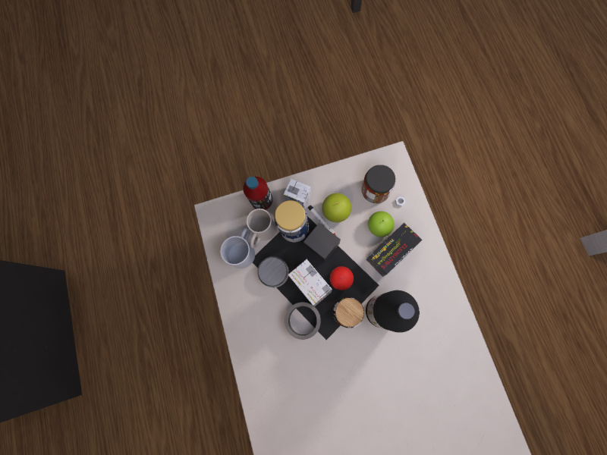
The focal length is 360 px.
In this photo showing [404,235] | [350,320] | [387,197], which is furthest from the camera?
[387,197]

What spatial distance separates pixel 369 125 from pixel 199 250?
3.450 feet

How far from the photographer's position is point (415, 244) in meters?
0.952

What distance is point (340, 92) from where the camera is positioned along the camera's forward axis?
1875mm

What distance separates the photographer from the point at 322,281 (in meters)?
0.856

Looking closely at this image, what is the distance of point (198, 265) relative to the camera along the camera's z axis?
1706 millimetres

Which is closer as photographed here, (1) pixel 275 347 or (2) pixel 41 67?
(1) pixel 275 347

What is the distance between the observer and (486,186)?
171.2 centimetres

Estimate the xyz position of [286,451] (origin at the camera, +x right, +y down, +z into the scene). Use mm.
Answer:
(-44, 576, 920)

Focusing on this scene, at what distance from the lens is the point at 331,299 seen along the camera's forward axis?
100.0cm

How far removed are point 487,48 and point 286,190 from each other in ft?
5.171

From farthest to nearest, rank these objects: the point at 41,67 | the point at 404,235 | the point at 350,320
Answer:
the point at 41,67 > the point at 404,235 > the point at 350,320

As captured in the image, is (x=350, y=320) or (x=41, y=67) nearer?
(x=350, y=320)

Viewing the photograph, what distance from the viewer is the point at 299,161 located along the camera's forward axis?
1.798 meters

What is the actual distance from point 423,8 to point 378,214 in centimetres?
158.5

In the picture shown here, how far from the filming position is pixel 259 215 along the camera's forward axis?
1.017 metres

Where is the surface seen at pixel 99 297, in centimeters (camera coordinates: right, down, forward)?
(-96.6, 33.3, 169.7)

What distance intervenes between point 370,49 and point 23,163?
76.19 inches

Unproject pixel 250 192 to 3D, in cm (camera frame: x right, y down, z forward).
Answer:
(-14.3, -9.2, 95.7)

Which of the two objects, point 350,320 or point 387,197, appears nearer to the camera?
point 350,320

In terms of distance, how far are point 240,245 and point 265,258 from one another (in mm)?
98

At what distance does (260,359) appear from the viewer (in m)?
0.975

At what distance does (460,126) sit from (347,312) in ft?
4.465
